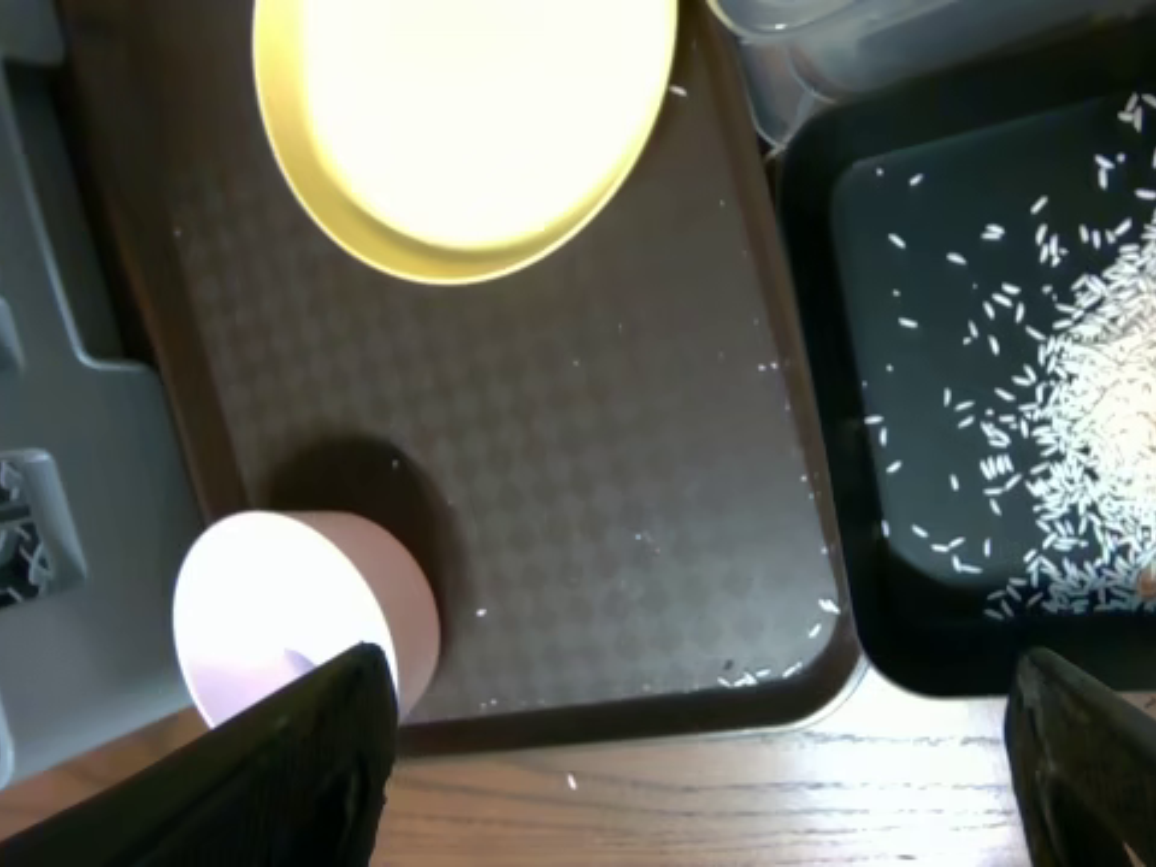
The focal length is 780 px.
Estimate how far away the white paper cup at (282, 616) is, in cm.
33.9
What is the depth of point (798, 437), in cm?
28.7
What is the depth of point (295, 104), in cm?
32.6
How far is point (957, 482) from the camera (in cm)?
27.1
